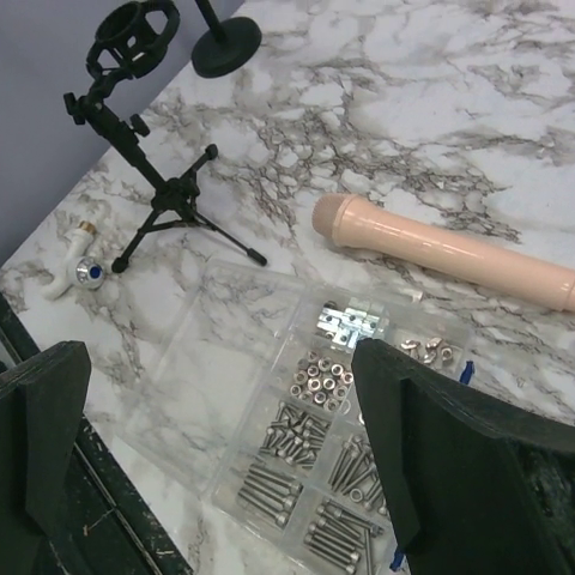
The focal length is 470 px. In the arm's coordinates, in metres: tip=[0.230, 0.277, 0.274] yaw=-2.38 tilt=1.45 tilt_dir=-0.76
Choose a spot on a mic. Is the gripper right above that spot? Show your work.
Mic: pixel (349, 221)
Spot straight below the gripper: (372, 484)
Error right in the image ≈ 0.023 m, after correcting for the viewing angle (in raw pixels, the point is left of the landing spot)
Error up in the image ≈ 0.206 m
Image right, in the arm's axes = (cos(yaw), sin(yaw)) = (cos(-2.38), sin(-2.38)) = (-0.724, -0.690)
Image up, in the arm's axes = (-sin(yaw), cos(yaw)) = (0.690, -0.724)
Move = error right × image right + error up × image up = 0.023 × (-0.724, -0.690) + 0.206 × (0.690, -0.724) = (0.125, -0.165) m
New position = tip + move = (0.230, 0.277) + (0.125, -0.165) = (0.355, 0.112) m
Distance to move = √(0.125² + (-0.165)²) = 0.207 m
Lined up (within 0.02 m)? 0.207 ≥ 0.02, so no
